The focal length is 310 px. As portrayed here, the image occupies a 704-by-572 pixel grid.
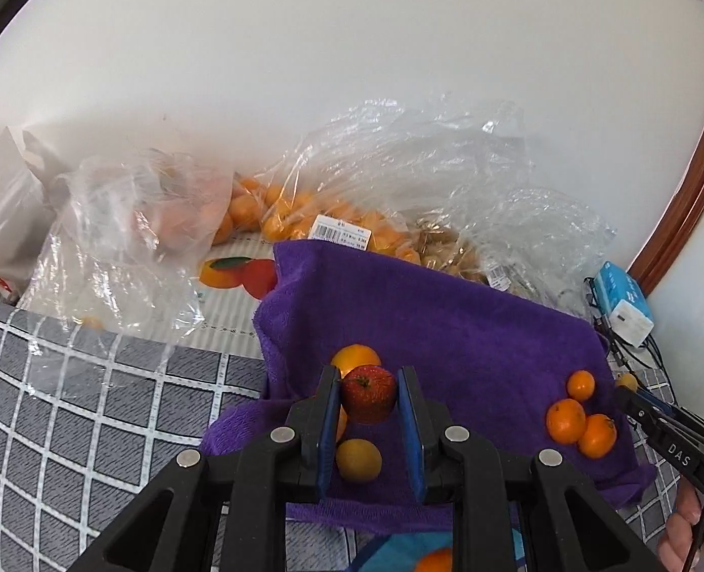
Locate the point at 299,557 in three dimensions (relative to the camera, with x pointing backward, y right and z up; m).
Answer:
(-0.121, -0.032, -0.149)

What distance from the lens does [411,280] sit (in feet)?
0.886

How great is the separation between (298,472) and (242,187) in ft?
0.993

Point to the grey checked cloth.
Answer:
(95, 400)

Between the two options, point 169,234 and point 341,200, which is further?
point 341,200

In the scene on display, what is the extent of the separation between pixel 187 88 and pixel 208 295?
9.97 inches

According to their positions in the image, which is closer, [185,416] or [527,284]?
[185,416]

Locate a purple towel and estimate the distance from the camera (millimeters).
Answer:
(464, 330), 276 millimeters

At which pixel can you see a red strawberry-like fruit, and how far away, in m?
(369, 403), 0.098 m

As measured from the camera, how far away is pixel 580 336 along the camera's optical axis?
27.8cm

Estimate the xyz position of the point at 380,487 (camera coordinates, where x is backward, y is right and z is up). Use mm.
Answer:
(-158, 16, -121)

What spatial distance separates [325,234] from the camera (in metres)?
0.291

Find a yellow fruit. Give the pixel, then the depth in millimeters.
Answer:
(359,459), 151 millimeters

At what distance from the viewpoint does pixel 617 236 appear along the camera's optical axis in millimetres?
419

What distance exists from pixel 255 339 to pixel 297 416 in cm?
15.4

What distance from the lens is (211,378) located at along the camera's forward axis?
0.184 m

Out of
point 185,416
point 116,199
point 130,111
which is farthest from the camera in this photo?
point 130,111

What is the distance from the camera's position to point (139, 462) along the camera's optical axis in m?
0.132

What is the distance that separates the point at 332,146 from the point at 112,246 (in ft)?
0.740

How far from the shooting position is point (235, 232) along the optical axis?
0.311 meters

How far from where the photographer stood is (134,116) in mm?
281
